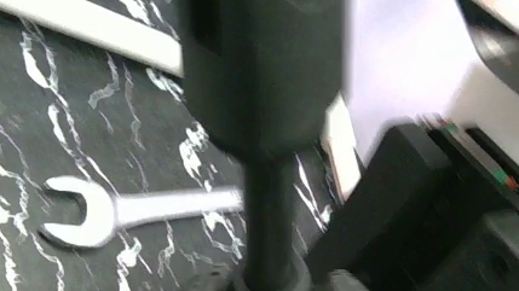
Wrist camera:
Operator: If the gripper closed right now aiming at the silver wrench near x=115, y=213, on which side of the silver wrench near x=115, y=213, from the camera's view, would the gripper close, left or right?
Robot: right
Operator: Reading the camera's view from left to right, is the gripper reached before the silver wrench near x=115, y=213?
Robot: no
